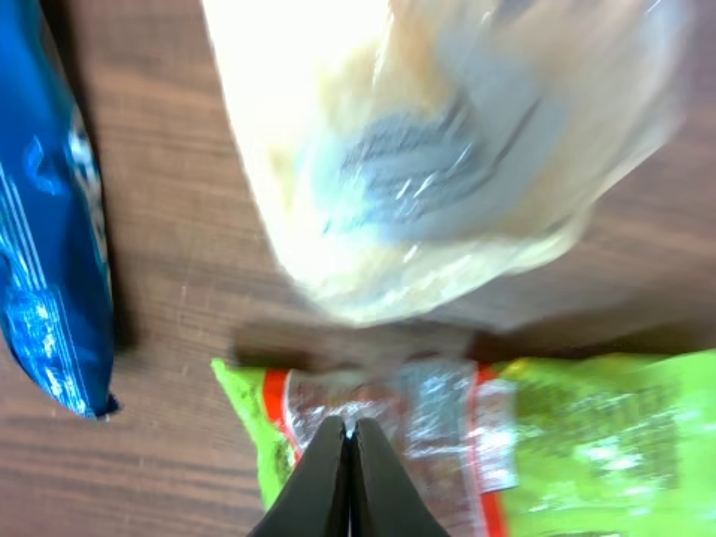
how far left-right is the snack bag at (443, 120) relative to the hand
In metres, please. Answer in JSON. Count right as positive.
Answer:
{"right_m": 0.028}
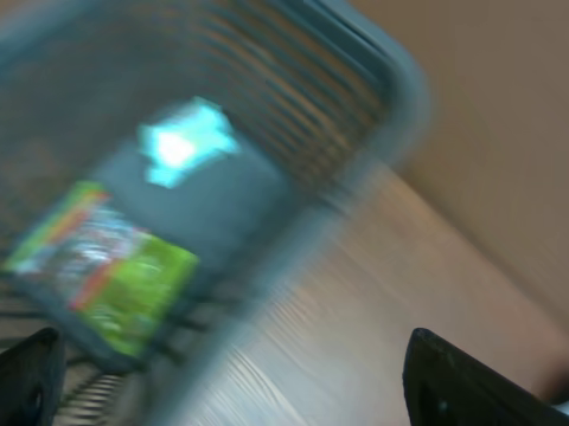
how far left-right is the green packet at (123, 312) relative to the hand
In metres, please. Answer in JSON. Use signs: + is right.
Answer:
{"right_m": -0.127}
